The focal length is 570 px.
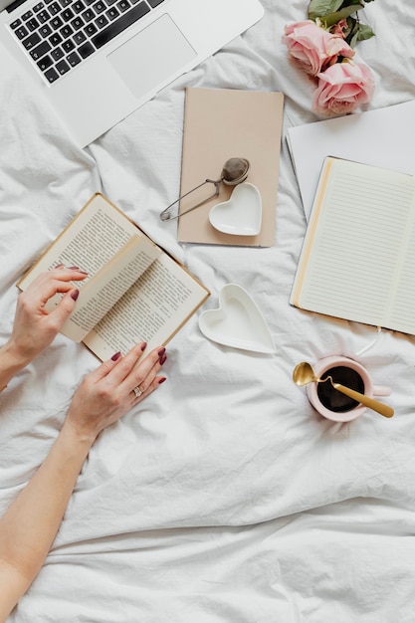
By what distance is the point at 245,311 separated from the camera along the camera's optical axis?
900mm

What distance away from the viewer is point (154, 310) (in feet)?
2.93

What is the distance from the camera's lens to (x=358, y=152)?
89 cm

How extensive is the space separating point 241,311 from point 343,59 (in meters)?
0.41

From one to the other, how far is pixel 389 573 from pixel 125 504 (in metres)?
0.41

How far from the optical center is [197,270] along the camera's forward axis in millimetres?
896

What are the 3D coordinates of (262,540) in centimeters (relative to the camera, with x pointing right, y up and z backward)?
(8, -35, -88)

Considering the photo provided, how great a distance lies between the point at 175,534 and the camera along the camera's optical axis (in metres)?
0.88

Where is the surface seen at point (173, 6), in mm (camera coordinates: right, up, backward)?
(-51, 460, -867)

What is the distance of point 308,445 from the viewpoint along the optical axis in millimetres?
876

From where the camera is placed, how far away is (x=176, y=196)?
90 cm

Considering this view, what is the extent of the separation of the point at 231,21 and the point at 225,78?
0.09 m

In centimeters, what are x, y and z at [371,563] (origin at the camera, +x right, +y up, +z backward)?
(24, -37, -85)

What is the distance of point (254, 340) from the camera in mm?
895

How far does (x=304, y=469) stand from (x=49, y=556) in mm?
409

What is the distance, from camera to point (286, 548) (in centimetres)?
86

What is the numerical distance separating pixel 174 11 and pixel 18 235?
1.36ft

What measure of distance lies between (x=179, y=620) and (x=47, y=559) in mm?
218
